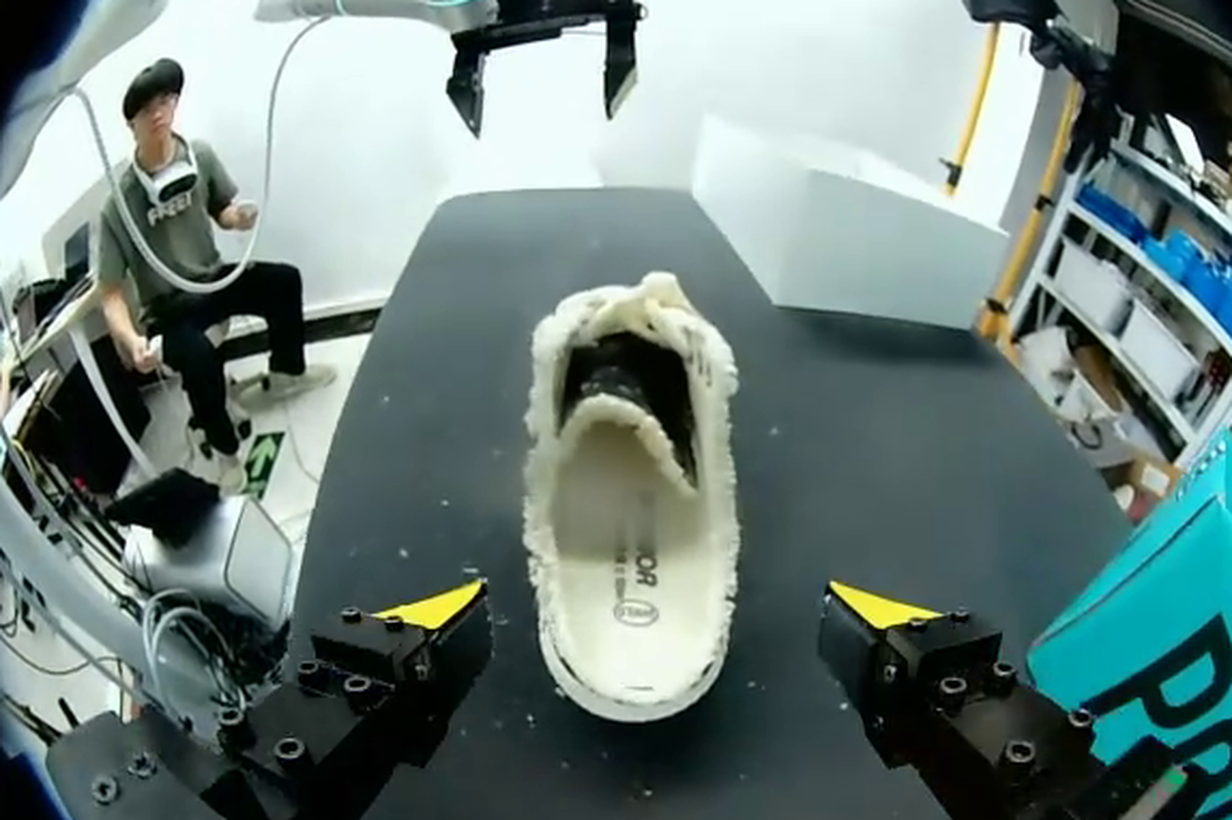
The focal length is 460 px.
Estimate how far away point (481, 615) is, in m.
0.098
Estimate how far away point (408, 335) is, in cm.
32.1
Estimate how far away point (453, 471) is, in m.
0.236
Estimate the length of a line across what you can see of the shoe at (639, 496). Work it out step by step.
Actual size ≈ 7.7 cm
Edges: (524, 496), (735, 496)
Size in pixels = 735 - 524 = 211 px
